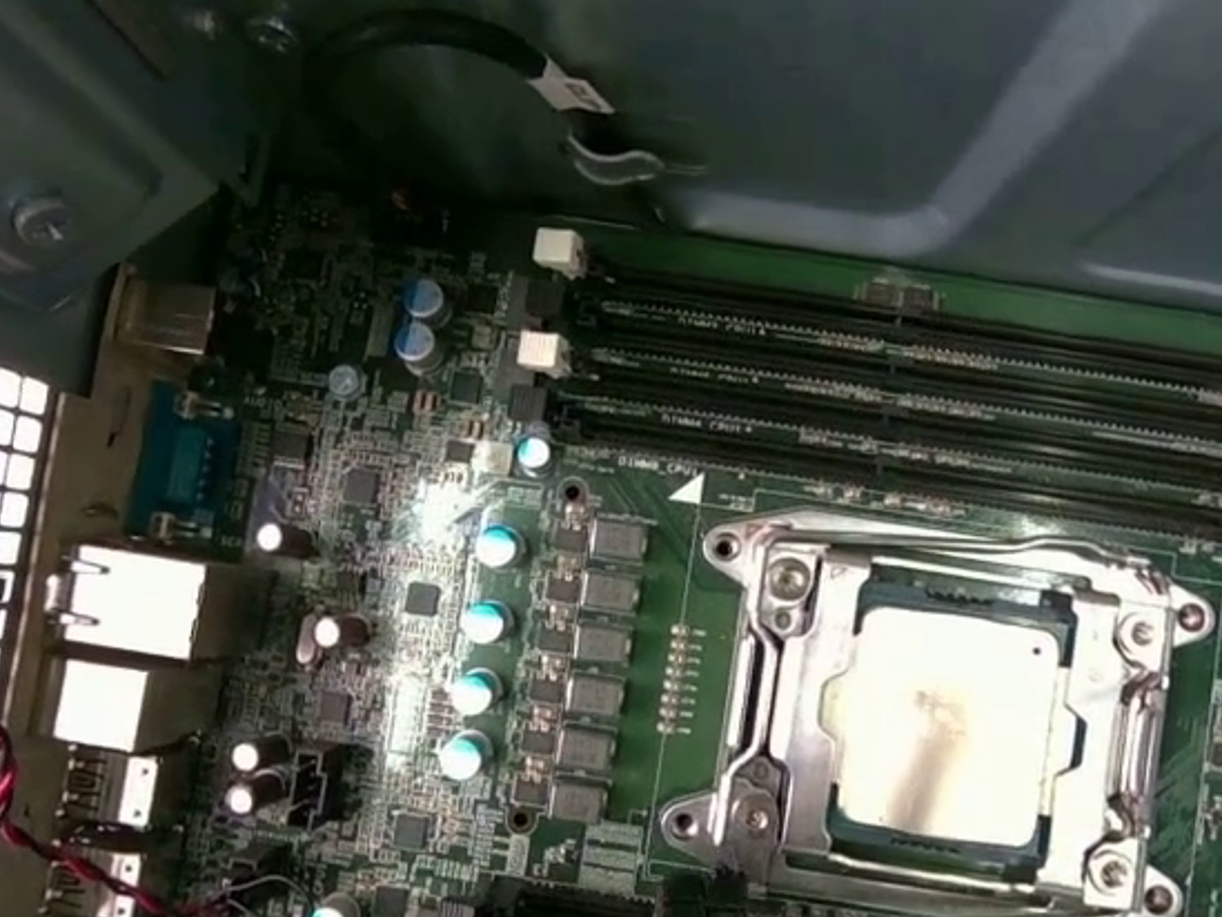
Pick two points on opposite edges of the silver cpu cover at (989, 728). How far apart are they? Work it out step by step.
Actual size ≈ 8.3 cm
Opposite edges: (730, 700), (1157, 747)
Size in pixels = √((1157 − 730)² + (747 − 700)²) = 430 px
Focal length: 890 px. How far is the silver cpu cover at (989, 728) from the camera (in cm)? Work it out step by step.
Depth = focal length × actual size ÷ size in pixels = 890 × 8.3 ÷ 430 = 17.2 cm
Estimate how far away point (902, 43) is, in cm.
12.2
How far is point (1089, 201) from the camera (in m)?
0.148
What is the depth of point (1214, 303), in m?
0.176
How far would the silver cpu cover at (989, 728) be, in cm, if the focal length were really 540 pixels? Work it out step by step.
Depth = focal length × actual size ÷ size in pixels = 540 × 8.3 ÷ 430 = 10.4 cm
